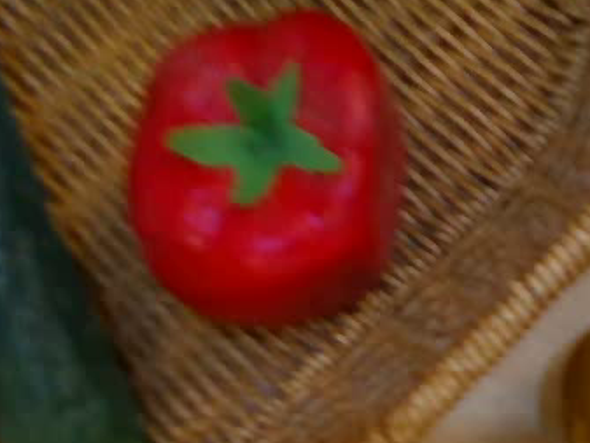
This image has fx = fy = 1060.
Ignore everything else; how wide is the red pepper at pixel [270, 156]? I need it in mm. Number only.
70

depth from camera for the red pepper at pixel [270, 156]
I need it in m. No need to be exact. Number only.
0.26

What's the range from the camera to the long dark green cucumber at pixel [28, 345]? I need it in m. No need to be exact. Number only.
0.28

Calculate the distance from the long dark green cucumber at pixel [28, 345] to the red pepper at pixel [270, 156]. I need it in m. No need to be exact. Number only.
0.08

